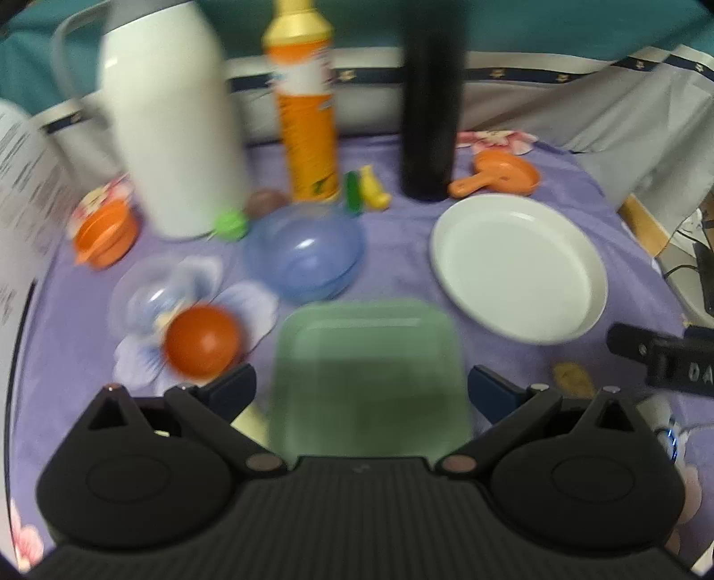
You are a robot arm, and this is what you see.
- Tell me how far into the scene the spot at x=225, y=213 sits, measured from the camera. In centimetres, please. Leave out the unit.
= 32.6
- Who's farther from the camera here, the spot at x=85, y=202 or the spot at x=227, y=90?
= spot at x=85, y=202
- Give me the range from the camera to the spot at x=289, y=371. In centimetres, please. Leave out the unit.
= 24.6
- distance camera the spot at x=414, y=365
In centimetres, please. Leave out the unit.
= 24.6
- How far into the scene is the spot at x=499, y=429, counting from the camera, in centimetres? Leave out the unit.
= 7.1
